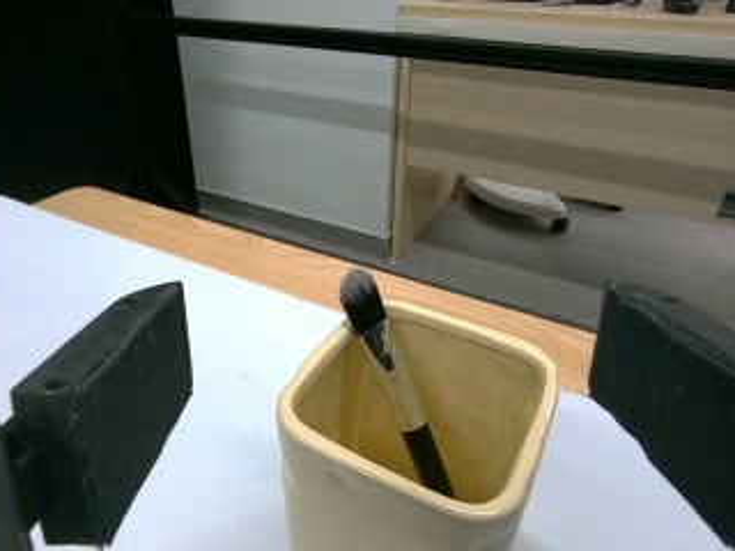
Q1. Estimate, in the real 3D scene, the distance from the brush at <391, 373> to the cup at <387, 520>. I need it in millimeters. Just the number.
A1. 63

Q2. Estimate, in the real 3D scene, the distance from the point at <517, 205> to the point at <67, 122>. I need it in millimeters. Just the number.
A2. 1419

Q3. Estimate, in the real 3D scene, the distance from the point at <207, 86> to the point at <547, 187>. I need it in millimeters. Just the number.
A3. 1119

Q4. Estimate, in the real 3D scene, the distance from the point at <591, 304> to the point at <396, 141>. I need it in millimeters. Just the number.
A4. 726

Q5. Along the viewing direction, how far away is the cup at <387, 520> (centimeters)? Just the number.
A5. 14.4

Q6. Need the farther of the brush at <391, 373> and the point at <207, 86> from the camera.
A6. point at <207, 86>

